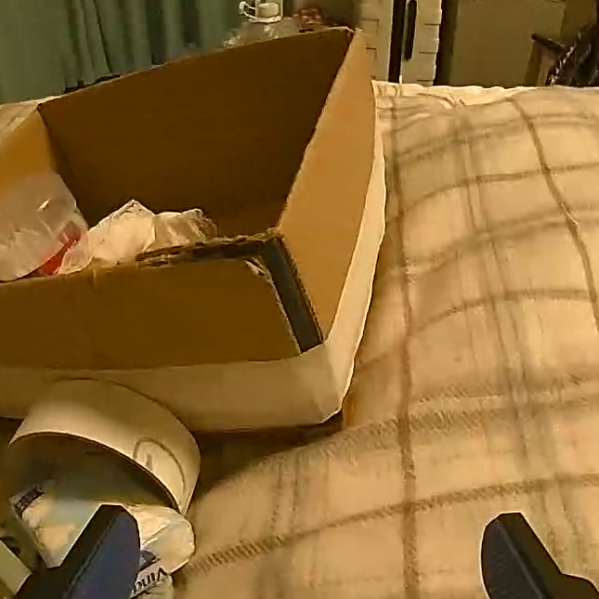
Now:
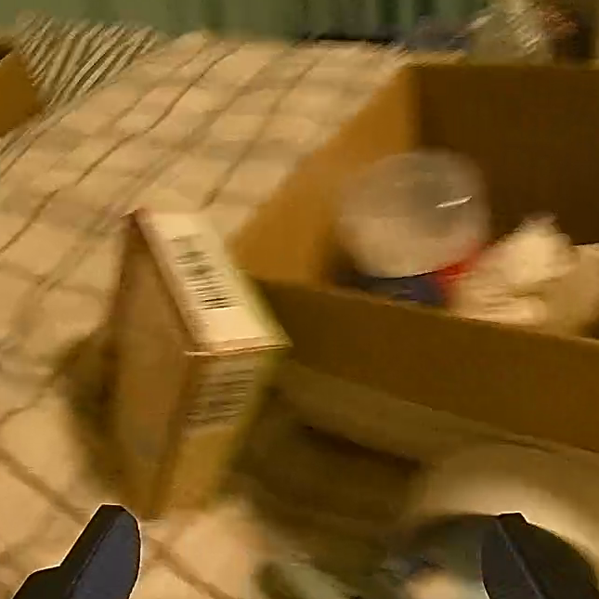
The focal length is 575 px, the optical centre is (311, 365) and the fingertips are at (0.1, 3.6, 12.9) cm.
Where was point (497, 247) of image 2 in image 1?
[87, 232]
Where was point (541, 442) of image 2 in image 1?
[94, 372]
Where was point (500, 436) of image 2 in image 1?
[66, 375]
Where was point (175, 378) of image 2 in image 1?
out of view
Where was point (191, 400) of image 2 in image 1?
out of view
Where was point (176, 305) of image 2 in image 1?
out of view
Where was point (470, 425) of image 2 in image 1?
[46, 373]
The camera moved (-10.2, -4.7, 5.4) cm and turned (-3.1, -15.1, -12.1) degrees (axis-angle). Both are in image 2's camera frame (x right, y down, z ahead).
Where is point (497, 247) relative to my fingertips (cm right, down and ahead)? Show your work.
Same point in image 1: (87, 232)
Lens distortion: too large to triangulate
Estimated depth ≈ 23.0 cm
Right of the camera ≈ 7.8 cm
Down from the camera ≈ -5.0 cm
From the fingertips = (right, down, depth) - fingertips = (7.8, -5.0, 23.0) - (0.1, 3.6, 12.9) = (7.7, -8.6, 10.1) cm
Between the fingers? no
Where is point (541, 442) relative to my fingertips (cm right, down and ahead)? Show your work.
Same point in image 1: (94, 372)
Lens distortion: too large to triangulate
Estimated depth ≈ 17.3 cm
Right of the camera ≈ 7.4 cm
Down from the camera ≈ 2.5 cm
From the fingertips = (right, down, depth) - fingertips = (7.4, 2.5, 17.3) - (0.1, 3.6, 12.9) = (7.3, -1.1, 4.4) cm
Between the fingers? no
